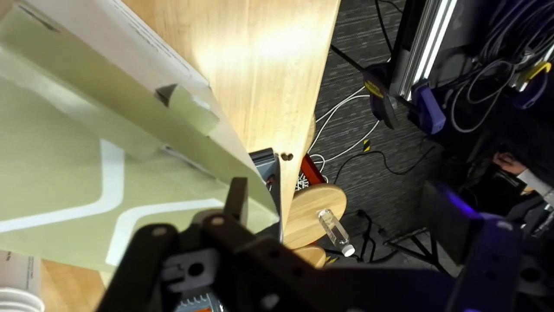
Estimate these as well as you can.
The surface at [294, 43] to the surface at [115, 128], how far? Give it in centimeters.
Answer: 24.8 cm
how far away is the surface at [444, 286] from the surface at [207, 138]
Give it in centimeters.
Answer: 12.5 cm
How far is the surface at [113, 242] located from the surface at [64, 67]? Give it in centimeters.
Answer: 11.0 cm
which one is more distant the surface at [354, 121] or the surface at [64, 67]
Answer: the surface at [354, 121]
